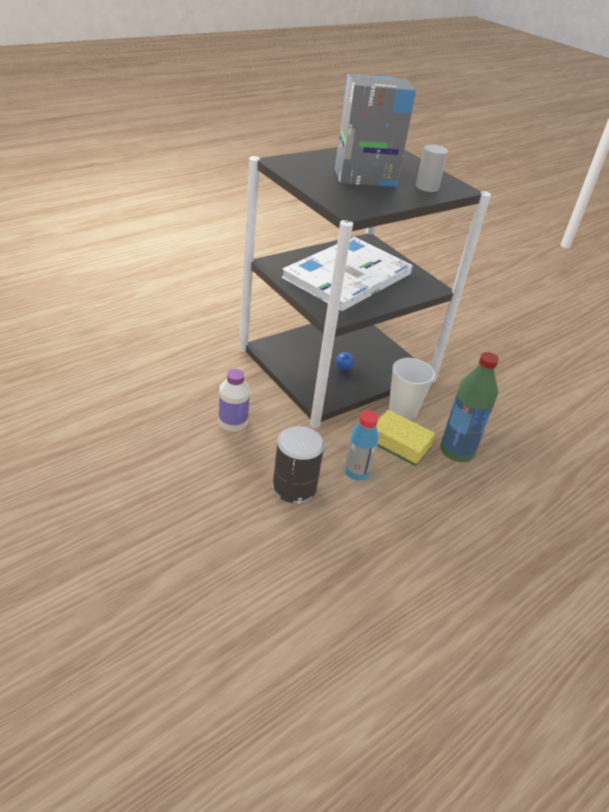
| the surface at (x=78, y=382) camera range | 1280 millimetres |
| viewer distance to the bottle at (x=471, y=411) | 1150 millimetres |
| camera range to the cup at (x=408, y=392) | 1242 millimetres |
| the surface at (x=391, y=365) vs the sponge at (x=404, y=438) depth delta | 199 millimetres |
